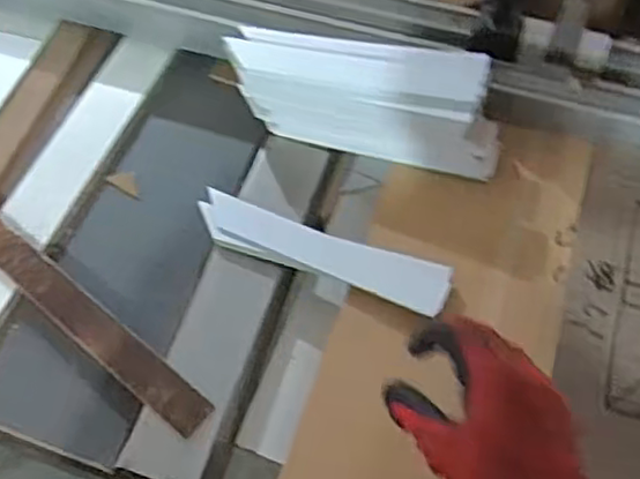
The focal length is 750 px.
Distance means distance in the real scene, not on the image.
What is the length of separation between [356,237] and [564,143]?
0.219 metres

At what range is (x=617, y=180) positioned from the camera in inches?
27.63

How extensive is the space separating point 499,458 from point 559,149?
37.6cm

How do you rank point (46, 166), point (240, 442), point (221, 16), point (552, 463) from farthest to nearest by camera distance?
point (221, 16) → point (46, 166) → point (240, 442) → point (552, 463)

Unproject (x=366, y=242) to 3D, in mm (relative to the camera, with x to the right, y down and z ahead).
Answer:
(44, 3, 712)

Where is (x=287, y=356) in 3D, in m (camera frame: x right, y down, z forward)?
(-0.030, 0.107, 0.697)

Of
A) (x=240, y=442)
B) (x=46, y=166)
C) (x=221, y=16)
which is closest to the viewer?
(x=240, y=442)

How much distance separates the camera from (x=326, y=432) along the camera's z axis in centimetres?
61.5

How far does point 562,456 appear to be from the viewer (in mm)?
429

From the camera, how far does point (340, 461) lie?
0.601 metres

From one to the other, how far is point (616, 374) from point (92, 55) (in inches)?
25.25

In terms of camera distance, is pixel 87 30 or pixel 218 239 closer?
pixel 218 239

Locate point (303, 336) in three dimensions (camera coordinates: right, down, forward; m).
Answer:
(-0.016, 0.090, 0.703)

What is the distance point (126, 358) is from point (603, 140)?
0.484 meters

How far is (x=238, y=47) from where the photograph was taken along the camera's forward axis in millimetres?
719

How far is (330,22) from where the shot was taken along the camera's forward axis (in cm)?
82.2

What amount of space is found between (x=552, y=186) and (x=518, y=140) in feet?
0.190

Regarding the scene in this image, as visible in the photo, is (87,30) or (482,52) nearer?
(482,52)

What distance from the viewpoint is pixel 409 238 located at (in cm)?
70.6

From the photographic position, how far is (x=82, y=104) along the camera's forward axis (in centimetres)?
82.4

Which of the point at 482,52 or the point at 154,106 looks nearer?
the point at 482,52

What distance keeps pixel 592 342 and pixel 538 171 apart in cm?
17.7

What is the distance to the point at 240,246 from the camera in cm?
71.6
